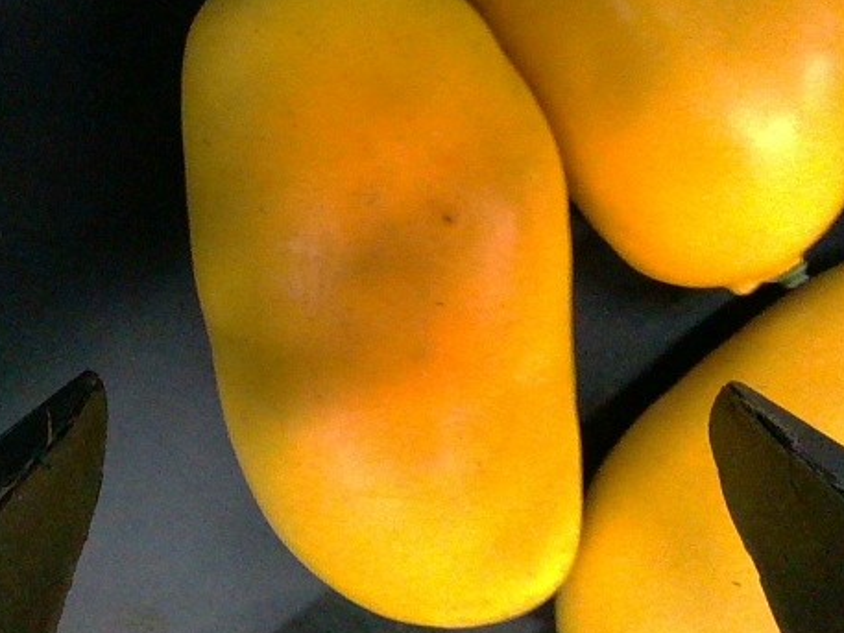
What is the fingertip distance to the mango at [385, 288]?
0.016 metres
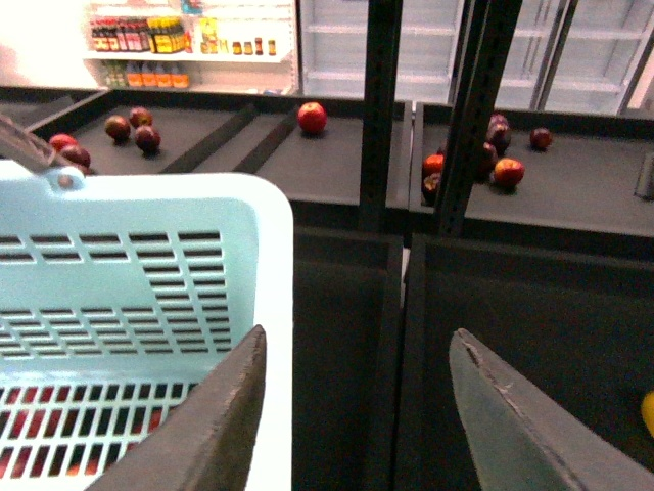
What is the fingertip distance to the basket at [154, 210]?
0.177 metres
